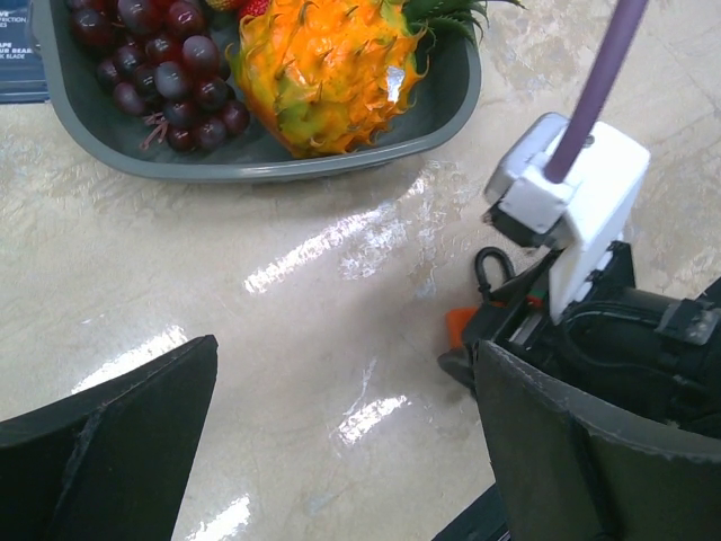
Q1. The fruit tray at (446, 96) within 10 centimetres of the fingers' ends?
A1. no

